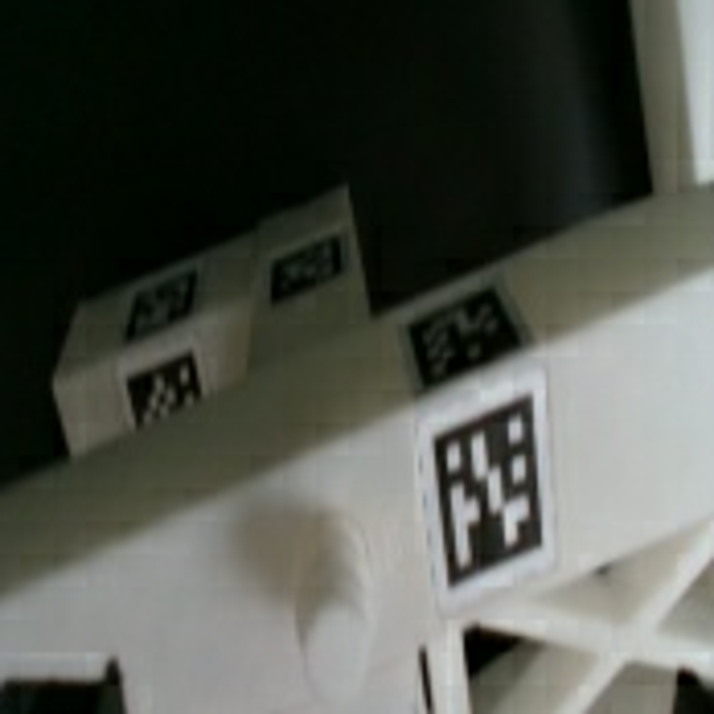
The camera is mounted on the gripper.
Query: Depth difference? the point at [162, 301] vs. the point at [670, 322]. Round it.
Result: Roughly 7 cm
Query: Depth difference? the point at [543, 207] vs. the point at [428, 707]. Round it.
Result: Roughly 8 cm
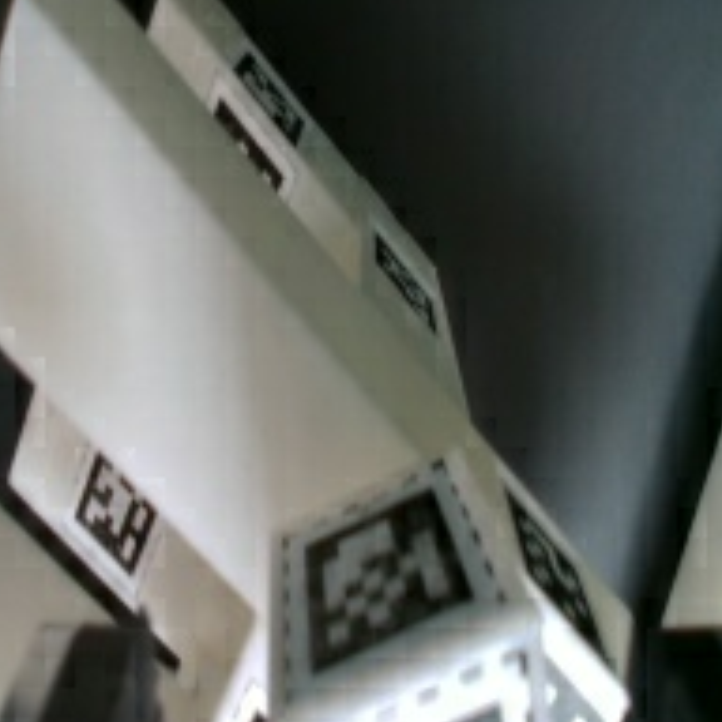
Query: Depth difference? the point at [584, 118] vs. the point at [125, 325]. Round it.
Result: Roughly 9 cm
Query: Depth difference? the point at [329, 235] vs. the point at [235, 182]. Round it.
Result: Roughly 5 cm
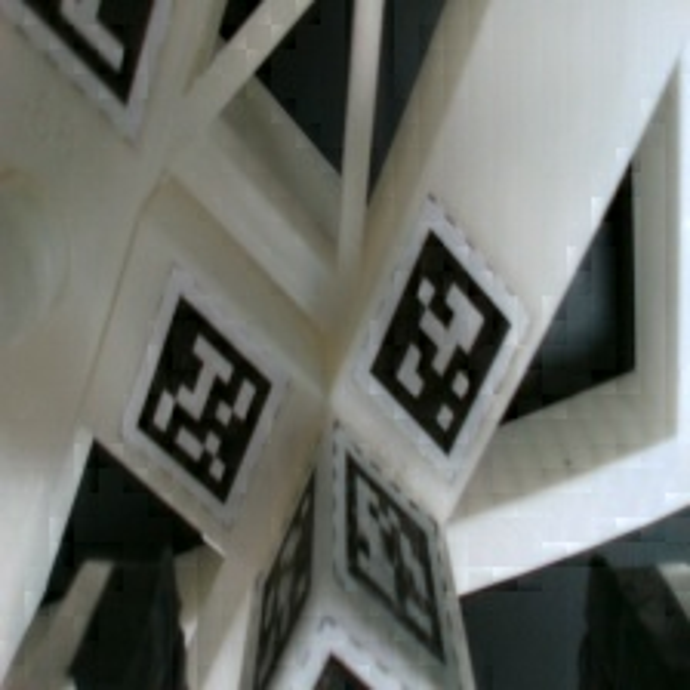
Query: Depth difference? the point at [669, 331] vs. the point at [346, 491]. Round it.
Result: Roughly 9 cm
